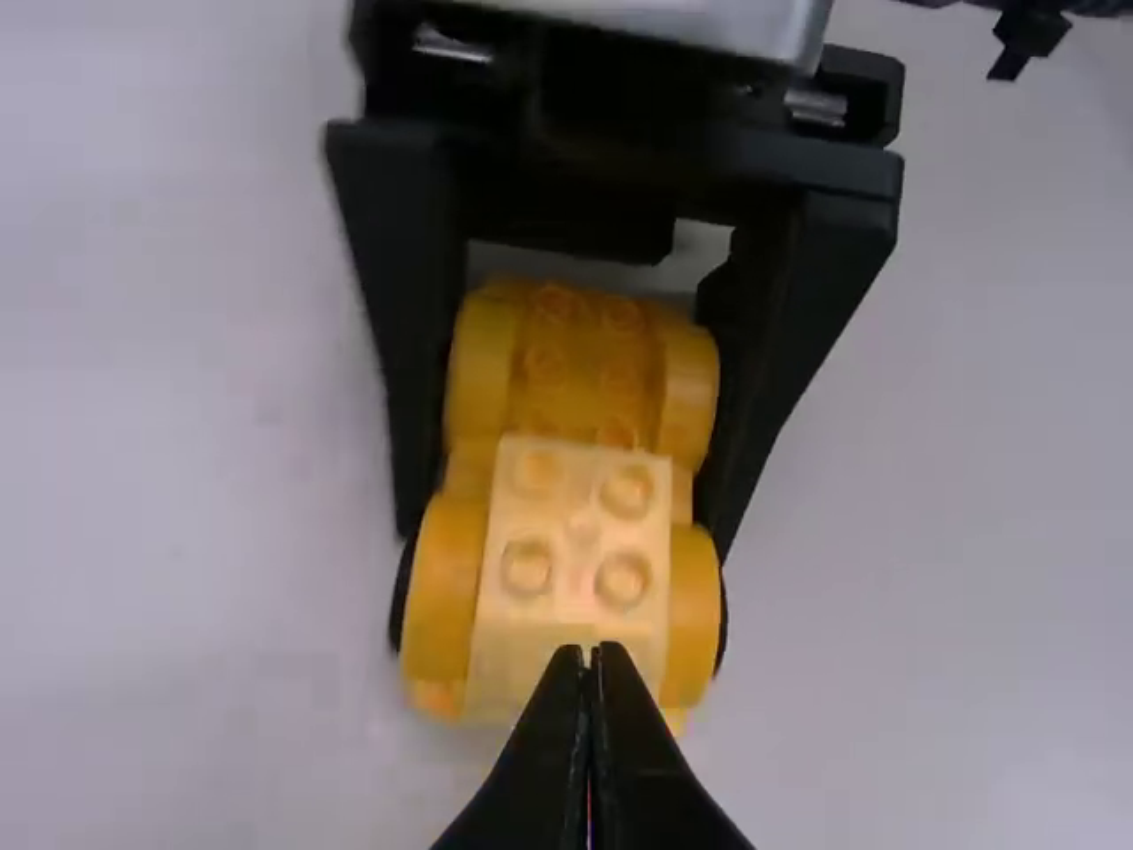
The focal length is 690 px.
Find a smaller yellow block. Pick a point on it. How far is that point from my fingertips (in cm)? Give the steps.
Where the fingertips would meet: at (585, 682), depth ≈ 9.5 cm
Smaller yellow block: at (579, 517), depth ≈ 12.3 cm
Ahead = object depth - fingertip depth = 12.3 - 9.5 = 2.8 cm
Right of the fingertips ≈ -0.1 cm
Down from the fingertips ≈ -1.9 cm
Straight-line distance = √(ahead² + right² + down²) = √(2.8² + (-0.1)² + (-1.9)²) = 3.4 cm
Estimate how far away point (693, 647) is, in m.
0.12
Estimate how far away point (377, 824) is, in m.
0.13
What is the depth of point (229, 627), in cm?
13.9
